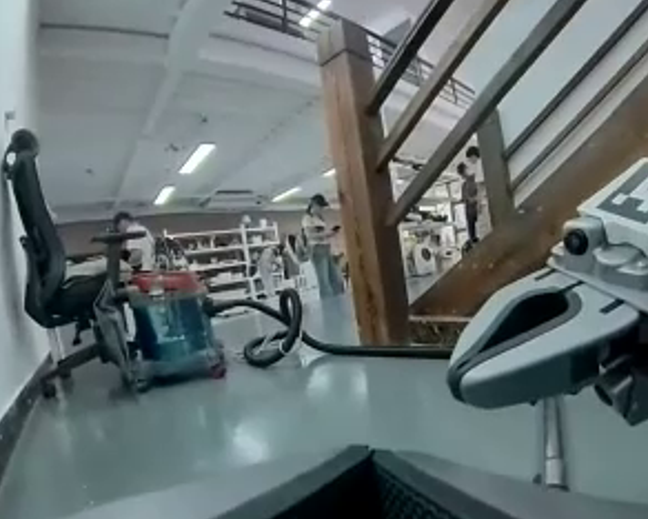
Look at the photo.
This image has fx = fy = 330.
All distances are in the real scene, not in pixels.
<question>How distant is point column 287, row 220 from point column 367, row 240? A rough figure will do. Tell me briefly.</question>
<answer>Roughly 4.3 meters.</answer>
<question>Work out how much farther point column 136, row 34 lies from the camera than the chair seen at column 58, row 273 does. A rough figure will do. Tell me briefly.</question>
<answer>Point column 136, row 34 is farther by 1.4 meters.</answer>
<question>Do you see a vacuum anywhere? True or false?</question>
<answer>true</answer>
<question>Depth of point column 282, row 134 from the viewer? A rough figure will do. Tell me briefly.</question>
<answer>5.0 meters or so.</answer>
